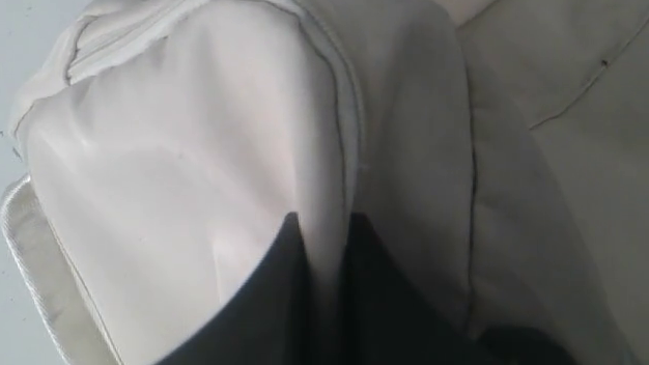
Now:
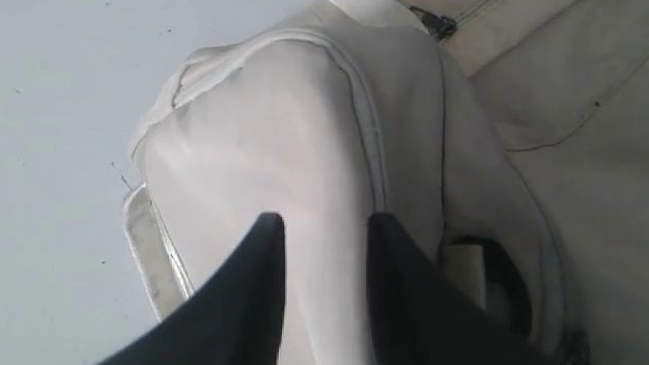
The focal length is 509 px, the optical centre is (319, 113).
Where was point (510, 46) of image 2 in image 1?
out of view
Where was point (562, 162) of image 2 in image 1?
[558, 134]
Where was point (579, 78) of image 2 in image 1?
[577, 33]
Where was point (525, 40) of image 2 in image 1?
out of view
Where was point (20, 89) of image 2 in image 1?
out of view
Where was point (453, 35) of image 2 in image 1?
out of view
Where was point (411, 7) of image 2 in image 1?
out of view
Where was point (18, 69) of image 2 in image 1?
out of view
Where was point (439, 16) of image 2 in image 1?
out of view
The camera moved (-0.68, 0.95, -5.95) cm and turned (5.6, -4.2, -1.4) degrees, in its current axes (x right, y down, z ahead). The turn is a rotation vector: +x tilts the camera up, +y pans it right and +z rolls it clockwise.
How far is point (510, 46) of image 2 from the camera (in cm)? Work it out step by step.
In image 1: out of view, so can't triangulate
Estimated depth ≈ 32.9 cm
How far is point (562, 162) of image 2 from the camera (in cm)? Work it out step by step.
In image 1: (558, 134)
Lens distortion: small
With the camera's turn undone = (558, 134) rotated by (-5.6, 4.2, 1.4) degrees = (607, 193)
Disparity in x = 607 − 562 = 45 px
Pixels from centre = 607 − 319 = 288 px
Depth = (focal length × move right − pixels from centre × move ahead) / disparity = (509 × (-0.68) − 288 × (-5.95)) / 45 = (-346.12 − (-1713.6)) / 45 = 1367.48 / 45 = 30.4 cm
